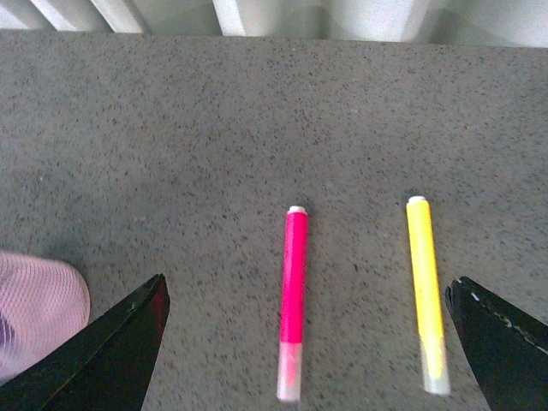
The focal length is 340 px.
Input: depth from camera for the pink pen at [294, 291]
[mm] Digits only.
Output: 235
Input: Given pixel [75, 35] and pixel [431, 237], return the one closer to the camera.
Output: pixel [431, 237]
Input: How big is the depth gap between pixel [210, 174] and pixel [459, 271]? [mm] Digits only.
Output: 44
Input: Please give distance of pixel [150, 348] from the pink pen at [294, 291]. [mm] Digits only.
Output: 155
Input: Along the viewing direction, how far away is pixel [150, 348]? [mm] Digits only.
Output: 89
